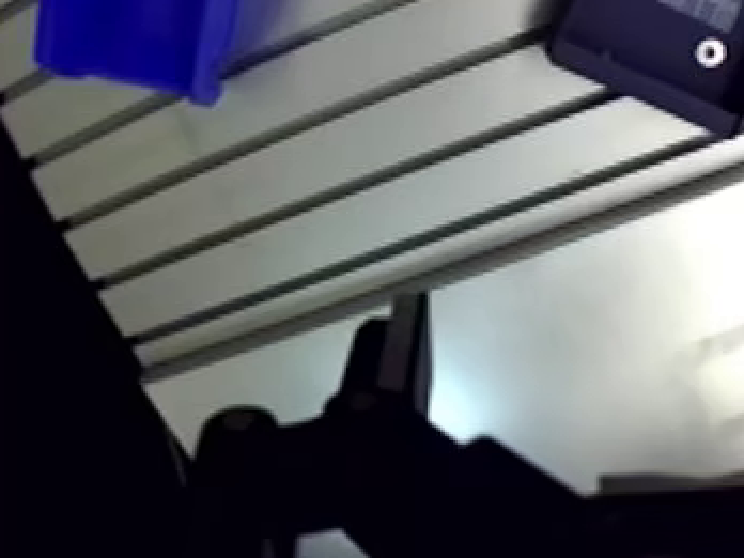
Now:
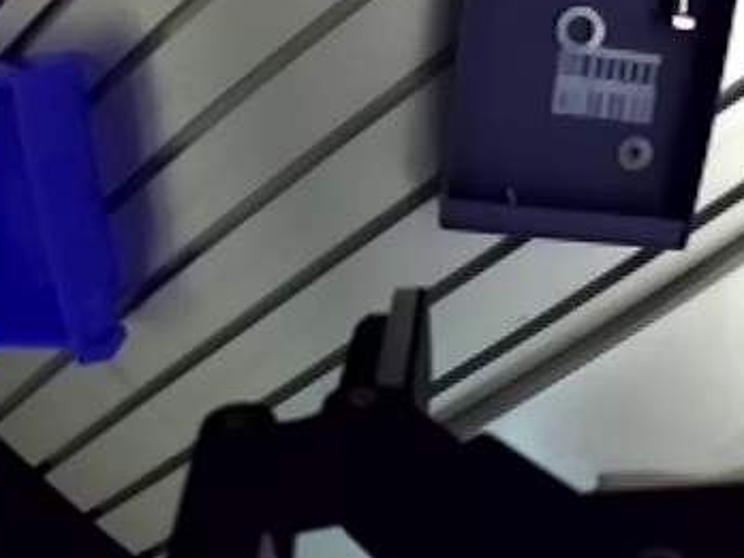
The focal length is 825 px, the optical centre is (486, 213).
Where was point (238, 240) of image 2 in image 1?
[356, 35]
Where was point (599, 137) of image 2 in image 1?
[687, 31]
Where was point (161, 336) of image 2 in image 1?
[248, 109]
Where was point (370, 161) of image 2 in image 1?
out of view
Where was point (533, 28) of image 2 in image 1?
out of view
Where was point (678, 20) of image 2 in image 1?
out of view
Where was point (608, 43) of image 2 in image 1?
out of view
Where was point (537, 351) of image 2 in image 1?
[579, 206]
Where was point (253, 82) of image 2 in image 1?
out of view
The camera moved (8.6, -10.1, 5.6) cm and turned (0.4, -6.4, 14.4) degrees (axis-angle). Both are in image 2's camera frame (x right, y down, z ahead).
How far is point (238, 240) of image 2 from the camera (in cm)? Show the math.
Same point in image 1: (356, 35)
Lens distortion: too large to triangulate
Estimated depth ≈ 43.0 cm
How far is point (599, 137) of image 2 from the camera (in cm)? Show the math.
Same point in image 1: (687, 31)
Lens distortion: too large to triangulate
Estimated depth ≈ 40.7 cm
